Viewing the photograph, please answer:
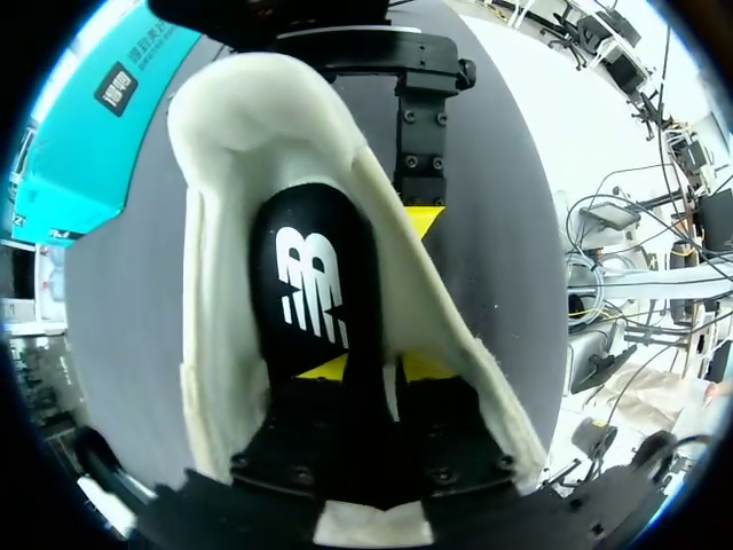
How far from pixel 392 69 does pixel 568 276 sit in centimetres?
107.1

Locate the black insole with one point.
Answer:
[345, 229]

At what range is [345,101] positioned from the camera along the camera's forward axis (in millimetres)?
155

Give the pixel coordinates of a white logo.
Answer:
(310, 288)

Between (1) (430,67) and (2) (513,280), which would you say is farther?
(2) (513,280)

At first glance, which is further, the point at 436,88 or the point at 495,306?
the point at 495,306

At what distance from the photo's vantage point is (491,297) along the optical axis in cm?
14.7

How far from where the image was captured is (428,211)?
0.106m

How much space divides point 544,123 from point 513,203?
157.5 cm

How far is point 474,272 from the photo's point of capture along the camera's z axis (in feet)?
0.485

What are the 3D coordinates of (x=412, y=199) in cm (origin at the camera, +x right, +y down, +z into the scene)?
(1.8, -3.1, 10.2)

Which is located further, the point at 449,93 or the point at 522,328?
the point at 522,328

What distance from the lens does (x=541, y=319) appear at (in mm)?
148

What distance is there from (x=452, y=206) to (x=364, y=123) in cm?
8.8

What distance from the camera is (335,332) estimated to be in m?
0.108

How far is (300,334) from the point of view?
0.347 ft

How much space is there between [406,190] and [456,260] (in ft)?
0.224

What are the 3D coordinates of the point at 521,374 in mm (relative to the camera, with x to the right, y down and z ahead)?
(113, 79, 144)

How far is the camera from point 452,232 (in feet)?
0.490
